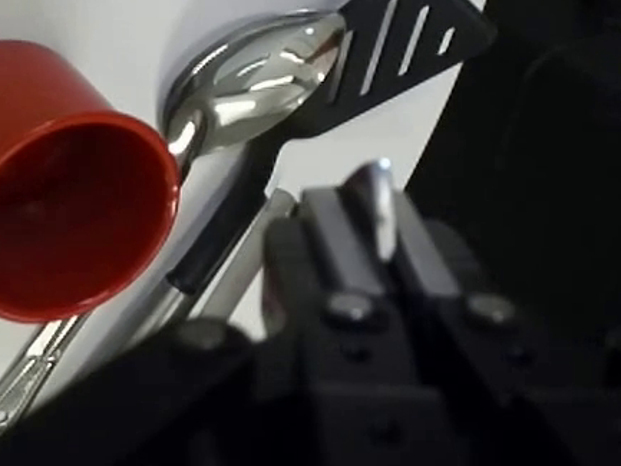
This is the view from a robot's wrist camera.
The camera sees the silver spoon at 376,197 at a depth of 16.7 cm.
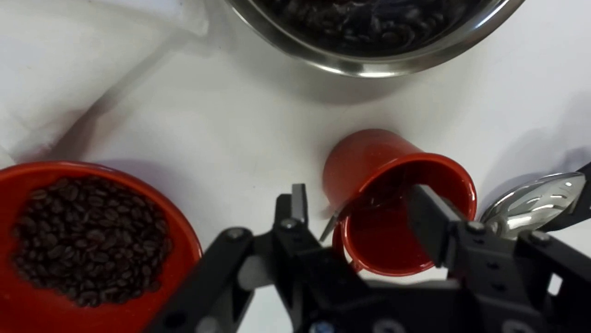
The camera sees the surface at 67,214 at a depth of 25.3 cm.
